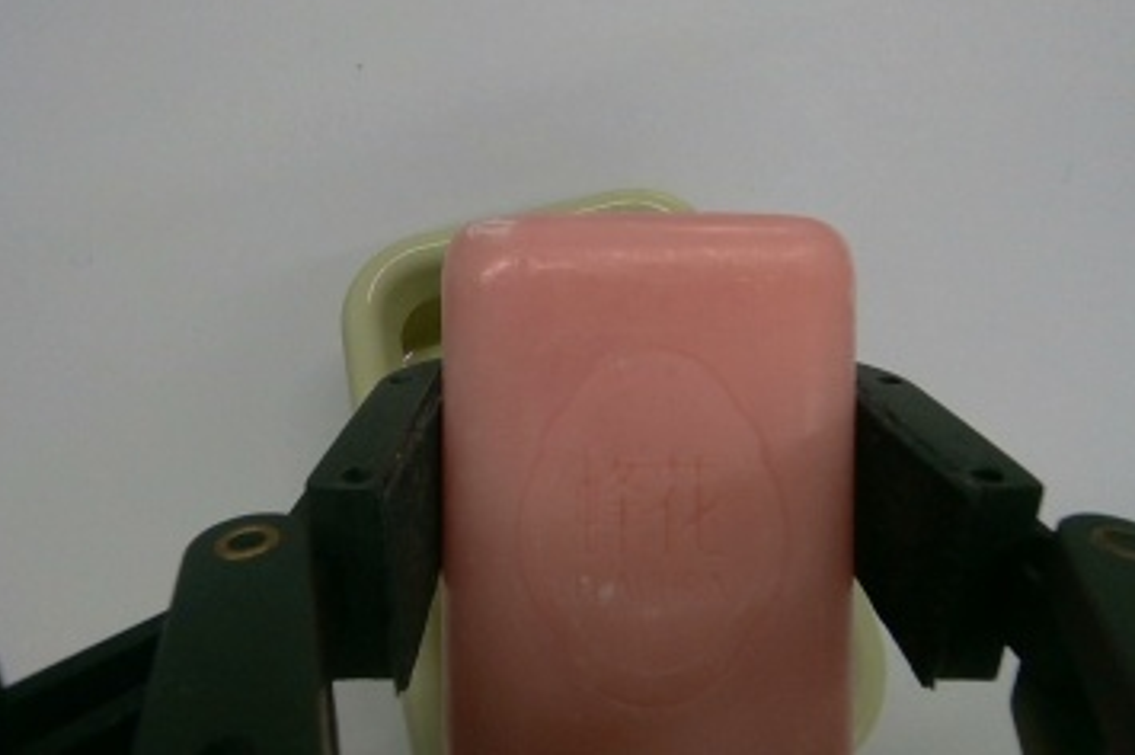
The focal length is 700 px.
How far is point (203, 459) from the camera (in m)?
0.169
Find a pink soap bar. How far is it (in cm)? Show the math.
Position in the image: (650, 334)
Endpoints: (446, 484), (848, 484)
Size in pixels = 848 - 446 = 402 px
True size ≈ 4.8 cm
Depth = focal length × true size / size in pixels = 700 × 4.8 / 402 = 8.4 cm
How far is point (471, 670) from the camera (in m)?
0.080
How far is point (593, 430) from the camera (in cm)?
7.9
